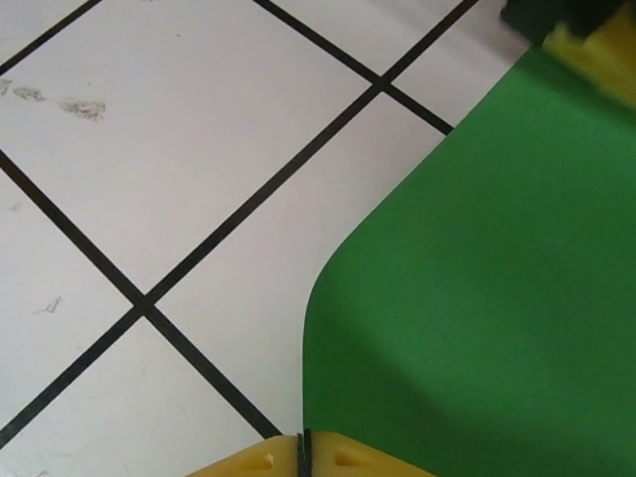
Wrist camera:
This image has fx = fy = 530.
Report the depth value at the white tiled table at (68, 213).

Depth: 15.4 centimeters.

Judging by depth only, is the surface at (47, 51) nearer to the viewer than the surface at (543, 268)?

no

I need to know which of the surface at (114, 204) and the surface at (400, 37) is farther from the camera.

The surface at (400, 37), it's more distant.

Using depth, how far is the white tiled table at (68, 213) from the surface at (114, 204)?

Around 1.4 centimeters.

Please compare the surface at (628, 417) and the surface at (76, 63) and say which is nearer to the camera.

The surface at (628, 417) is nearer.

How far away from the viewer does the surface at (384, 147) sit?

The camera is 16.2 centimeters from the surface at (384, 147).

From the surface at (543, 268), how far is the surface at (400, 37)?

I'd say 8.9 centimeters.

